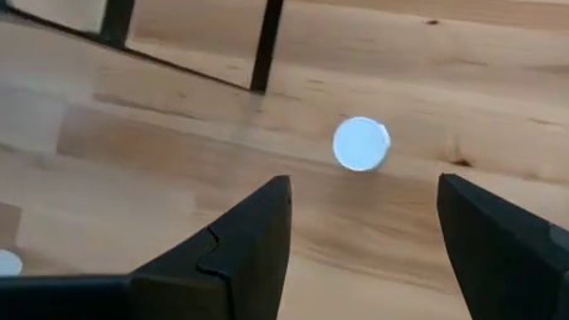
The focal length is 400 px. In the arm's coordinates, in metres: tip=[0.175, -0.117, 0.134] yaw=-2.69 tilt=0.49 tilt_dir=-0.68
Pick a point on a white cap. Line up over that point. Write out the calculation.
White cap: at (362, 139)
Spot straight below the gripper: (402, 170)
Error right in the picture ≈ -0.016 m
Error up in the picture ≈ 0.018 m
Picture right, in the arm's axes = (cos(yaw), sin(yaw)) = (cos(-2.69), sin(-2.69)) = (-0.900, -0.436)
Picture up, in the arm's axes = (-sin(yaw), cos(yaw)) = (0.436, -0.900)
Move = error right × picture right + error up × picture up = -0.016 × (-0.900, -0.436) + 0.018 × (0.436, -0.900) = (0.022, -0.009) m
New position = tip + move = (0.175, -0.117) + (0.022, -0.009) = (0.197, -0.126) m
Distance to move = √(0.022² + (-0.009)²) = 0.024 m
Already lined up (within 0.02 m)? 0.024 ≥ 0.02, so no
